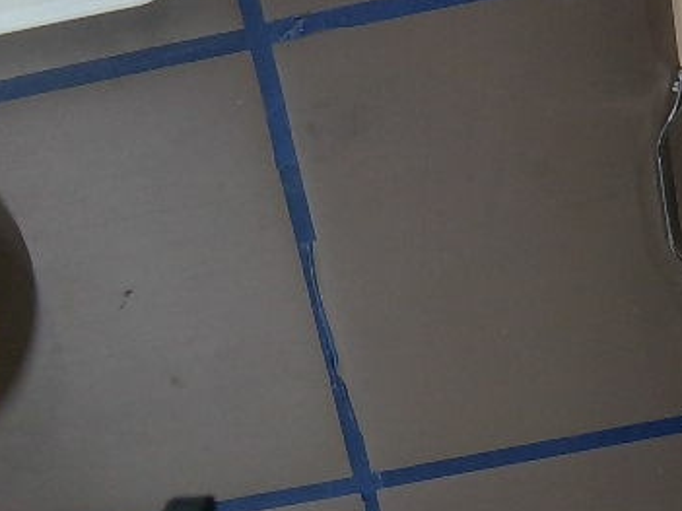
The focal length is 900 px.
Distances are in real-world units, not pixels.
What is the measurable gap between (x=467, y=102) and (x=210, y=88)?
12.0cm

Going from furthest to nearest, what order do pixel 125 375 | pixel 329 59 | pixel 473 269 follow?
pixel 125 375 → pixel 473 269 → pixel 329 59

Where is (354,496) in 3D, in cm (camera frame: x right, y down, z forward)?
(0.8, 12.8, 49.5)

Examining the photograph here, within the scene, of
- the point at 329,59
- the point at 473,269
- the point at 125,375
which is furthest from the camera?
the point at 125,375

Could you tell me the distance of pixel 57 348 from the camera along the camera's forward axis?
47.8 cm

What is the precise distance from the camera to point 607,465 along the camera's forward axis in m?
0.48

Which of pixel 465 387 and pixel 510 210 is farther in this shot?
pixel 465 387

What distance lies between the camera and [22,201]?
1.482ft

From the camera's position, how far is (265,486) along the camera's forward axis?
1.629ft

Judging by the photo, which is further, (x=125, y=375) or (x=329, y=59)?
(x=125, y=375)

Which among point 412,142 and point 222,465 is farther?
point 222,465

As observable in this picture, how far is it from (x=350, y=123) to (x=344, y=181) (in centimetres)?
2.9

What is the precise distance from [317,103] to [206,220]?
8.0cm

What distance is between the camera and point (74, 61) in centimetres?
42.5

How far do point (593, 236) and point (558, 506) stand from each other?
0.15 m

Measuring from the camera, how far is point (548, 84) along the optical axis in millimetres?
412

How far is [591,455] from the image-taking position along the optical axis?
0.48m

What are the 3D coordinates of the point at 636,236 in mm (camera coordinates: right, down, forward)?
(145, -9, 434)

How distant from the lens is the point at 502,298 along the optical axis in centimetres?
45.0

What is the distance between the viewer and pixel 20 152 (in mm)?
443

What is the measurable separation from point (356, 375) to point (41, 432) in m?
0.17

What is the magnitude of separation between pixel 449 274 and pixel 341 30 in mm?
131

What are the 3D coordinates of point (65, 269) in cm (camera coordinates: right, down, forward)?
(-13.6, 0.6, 46.2)
